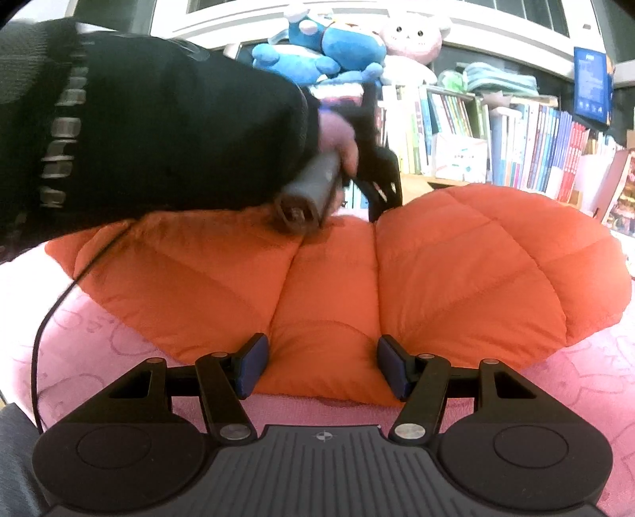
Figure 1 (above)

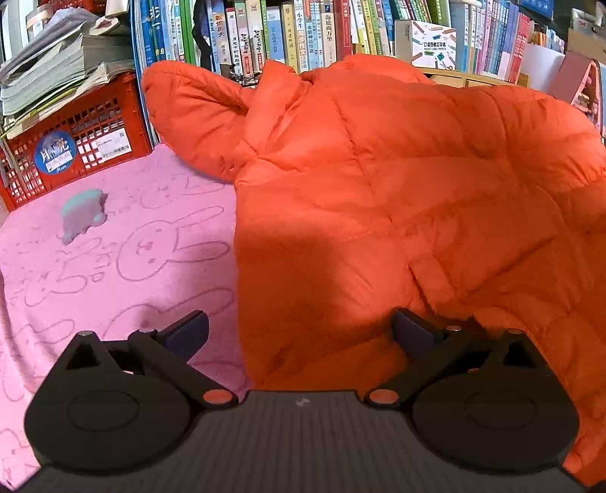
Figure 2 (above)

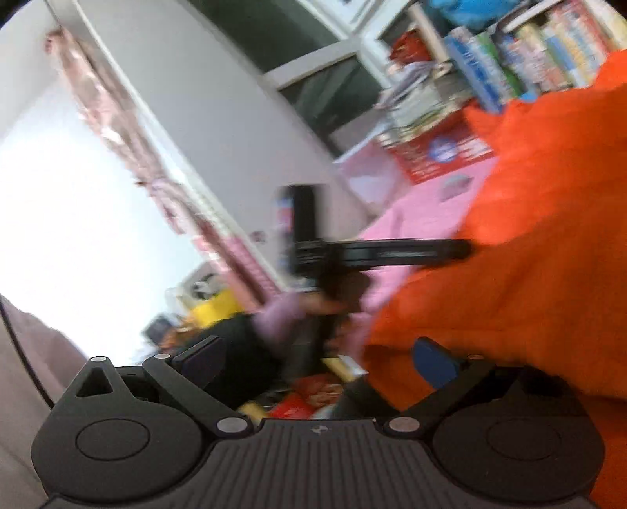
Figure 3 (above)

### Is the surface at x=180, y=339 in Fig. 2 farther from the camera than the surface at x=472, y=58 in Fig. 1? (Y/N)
N

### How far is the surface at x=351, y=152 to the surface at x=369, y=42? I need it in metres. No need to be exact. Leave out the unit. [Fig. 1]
0.48

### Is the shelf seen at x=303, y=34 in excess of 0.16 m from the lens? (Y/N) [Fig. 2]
Y

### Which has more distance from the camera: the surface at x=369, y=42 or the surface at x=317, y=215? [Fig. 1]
surface at x=369, y=42

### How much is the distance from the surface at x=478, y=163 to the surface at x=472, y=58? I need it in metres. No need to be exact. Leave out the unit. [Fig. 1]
0.38

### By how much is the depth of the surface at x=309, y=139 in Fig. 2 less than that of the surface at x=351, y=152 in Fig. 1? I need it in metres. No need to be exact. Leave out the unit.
0.05

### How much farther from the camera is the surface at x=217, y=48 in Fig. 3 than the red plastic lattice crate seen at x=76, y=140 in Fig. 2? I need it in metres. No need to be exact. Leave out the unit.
0.39

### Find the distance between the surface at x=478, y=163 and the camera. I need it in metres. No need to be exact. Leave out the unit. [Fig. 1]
0.53

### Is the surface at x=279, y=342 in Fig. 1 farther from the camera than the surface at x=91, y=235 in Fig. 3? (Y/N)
N

